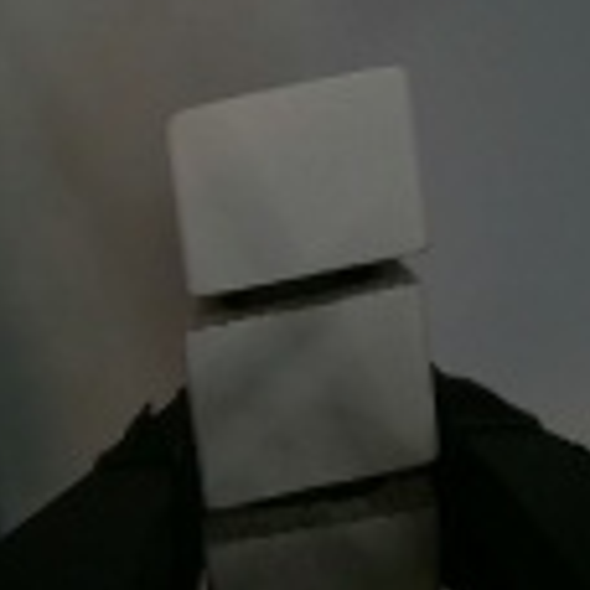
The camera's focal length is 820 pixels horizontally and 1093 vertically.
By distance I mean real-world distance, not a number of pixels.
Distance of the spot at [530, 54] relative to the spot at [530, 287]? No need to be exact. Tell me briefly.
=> I'd say 38 mm.
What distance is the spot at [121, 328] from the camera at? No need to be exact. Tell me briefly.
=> About 176 mm from the camera.
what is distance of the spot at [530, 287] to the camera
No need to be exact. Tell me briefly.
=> 183 mm.
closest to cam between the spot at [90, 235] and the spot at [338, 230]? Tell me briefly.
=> The spot at [338, 230] is closest.
